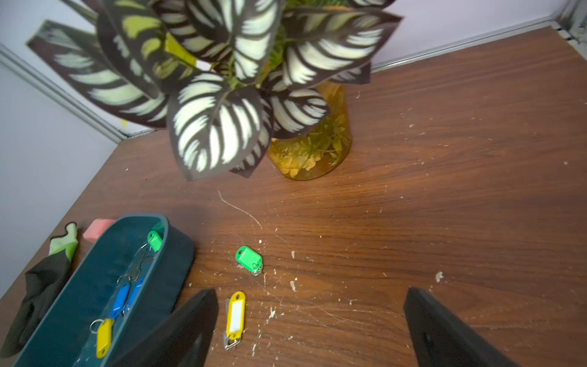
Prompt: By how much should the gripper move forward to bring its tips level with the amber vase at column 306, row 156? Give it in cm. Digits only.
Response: 22.4

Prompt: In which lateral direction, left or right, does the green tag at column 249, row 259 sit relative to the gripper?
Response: left

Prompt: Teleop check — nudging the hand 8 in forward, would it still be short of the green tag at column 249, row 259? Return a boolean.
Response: False

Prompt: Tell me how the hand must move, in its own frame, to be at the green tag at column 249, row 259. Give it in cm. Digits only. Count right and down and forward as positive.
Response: -8.0, 13.3, 15.6

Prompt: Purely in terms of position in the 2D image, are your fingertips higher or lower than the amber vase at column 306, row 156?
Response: Lower

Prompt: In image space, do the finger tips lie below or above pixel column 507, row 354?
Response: Above

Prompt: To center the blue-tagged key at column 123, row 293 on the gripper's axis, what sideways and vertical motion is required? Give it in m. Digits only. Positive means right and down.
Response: -0.304, 0.216

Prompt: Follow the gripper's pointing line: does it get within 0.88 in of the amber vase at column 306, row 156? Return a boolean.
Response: True

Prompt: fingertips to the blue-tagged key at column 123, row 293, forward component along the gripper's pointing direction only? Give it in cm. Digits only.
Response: 16.5

